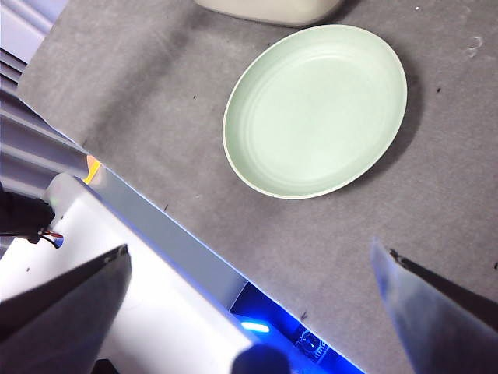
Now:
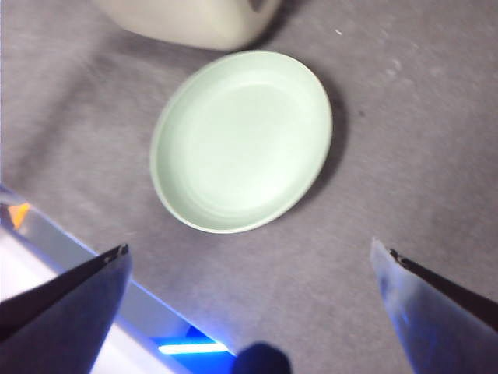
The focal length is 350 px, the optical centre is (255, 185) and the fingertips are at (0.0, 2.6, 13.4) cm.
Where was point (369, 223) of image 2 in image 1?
[441, 200]
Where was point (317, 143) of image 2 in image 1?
[389, 118]
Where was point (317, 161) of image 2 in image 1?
[387, 136]
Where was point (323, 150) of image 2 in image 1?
[395, 125]
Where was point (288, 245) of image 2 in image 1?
[352, 216]
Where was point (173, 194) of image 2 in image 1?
[241, 161]
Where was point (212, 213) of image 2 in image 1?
[276, 181]
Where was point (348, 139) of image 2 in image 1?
[422, 114]
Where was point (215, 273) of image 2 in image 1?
[278, 238]
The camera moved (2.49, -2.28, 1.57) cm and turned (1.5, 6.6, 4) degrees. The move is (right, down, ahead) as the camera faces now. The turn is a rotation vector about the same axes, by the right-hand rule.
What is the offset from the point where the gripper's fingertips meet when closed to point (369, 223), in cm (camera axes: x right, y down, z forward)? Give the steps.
Same point in image 1: (441, 200)
Lens distortion: small
With the camera's turn undone = (441, 200) rotated by (-1.5, -6.6, -4) degrees = (393, 197)
Shift in y = 197 - 223 = -26 px
Pixels from centre = 197 - 185 = 12 px
Depth = (focal length · move down - pixels from centre · move ahead) / shift = (350 · (-2.28) - 12 · 1.57) / (-26) = (-798 - 18.84) / (-26) = -816.84 / (-26) = 31.4 cm
Right of the camera = (x - centre x) · depth / focal length = (369 - 255) · 31.4 / 350 = 10.2 cm
Down from the camera = (y - centre y) · depth / focal length = (223 - 185) · 31.4 / 350 = 3.4 cm
Offset = (right, down, depth) - fingertips = (10.2, 3.4, 31.4) - (0.0, 2.6, 13.4) = (10.2, 0.8, 18.0) cm
Would the fingertips close on that exact spot? no
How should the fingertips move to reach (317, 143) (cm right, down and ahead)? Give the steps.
Same point in image 1: (389, 118)
Lens distortion: small, but the point shifts too little to triangulate reliably
Estimated depth ≈ 33.5 cm
Right of the camera = (x - centre x) · depth / focal length = (317 - 255) · 33.5 / 350 = 5.9 cm
Down from the camera = (y - centre y) · depth / focal length = (143 - 185) · 33.5 / 350 = -4.0 cm
Offset = (right, down, depth) - fingertips = (5.9, -4.0, 33.5) - (0.0, 2.6, 13.4) = (5.9, -6.6, 20.1) cm
Would the fingertips close on that exact spot? no
